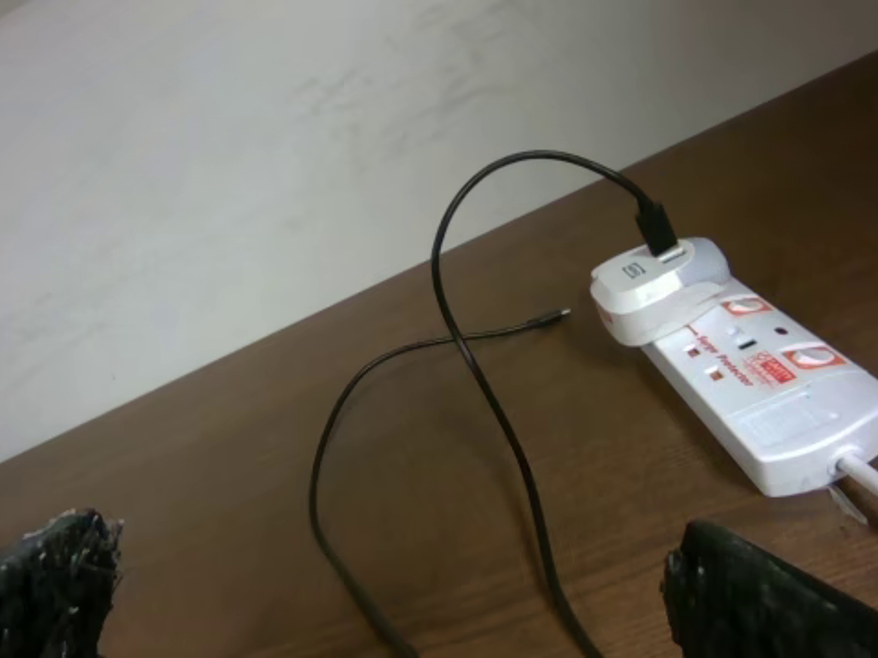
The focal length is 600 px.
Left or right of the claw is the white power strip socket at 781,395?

right

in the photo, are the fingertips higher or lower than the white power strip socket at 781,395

lower

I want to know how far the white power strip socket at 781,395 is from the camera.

10.4 inches

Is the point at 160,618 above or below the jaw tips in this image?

below

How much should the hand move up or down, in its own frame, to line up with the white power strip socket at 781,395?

down by 2.6 inches

